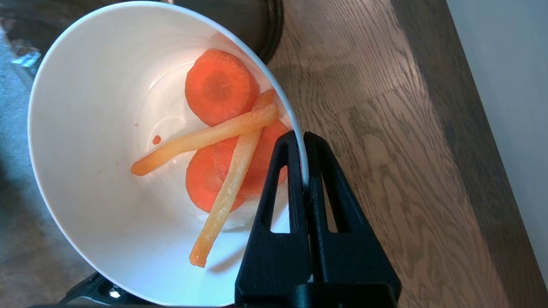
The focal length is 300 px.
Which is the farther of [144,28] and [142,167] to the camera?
[142,167]

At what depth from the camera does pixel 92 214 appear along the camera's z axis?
14.9cm

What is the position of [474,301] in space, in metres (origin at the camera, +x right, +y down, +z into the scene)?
(0.428, 0.315, 0.615)

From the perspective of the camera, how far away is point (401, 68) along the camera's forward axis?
483 mm

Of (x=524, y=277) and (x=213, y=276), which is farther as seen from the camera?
(x=524, y=277)

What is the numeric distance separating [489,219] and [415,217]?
13.0 centimetres

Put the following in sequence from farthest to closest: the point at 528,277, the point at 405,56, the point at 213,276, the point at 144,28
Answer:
the point at 528,277 > the point at 405,56 > the point at 213,276 > the point at 144,28

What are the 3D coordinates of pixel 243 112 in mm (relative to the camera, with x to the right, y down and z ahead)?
(-14, -20, 138)

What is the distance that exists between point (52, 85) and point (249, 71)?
8.5 cm

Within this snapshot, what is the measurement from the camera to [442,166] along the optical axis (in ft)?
1.727

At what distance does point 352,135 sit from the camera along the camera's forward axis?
54.8 cm

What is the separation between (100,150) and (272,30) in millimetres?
405

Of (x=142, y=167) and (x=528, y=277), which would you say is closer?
(x=142, y=167)

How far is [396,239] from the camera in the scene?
23.87 inches

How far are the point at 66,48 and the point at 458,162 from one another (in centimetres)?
57.7

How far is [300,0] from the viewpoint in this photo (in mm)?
484

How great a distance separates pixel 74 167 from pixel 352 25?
1.506 feet

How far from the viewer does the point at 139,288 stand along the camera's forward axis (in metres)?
0.138

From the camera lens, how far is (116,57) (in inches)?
5.35

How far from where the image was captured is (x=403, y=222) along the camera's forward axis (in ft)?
1.932

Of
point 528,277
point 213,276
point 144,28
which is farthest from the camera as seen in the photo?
point 528,277

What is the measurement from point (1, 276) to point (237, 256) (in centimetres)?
136.6

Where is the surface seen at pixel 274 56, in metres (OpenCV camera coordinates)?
(0.001, -0.177, 0.531)
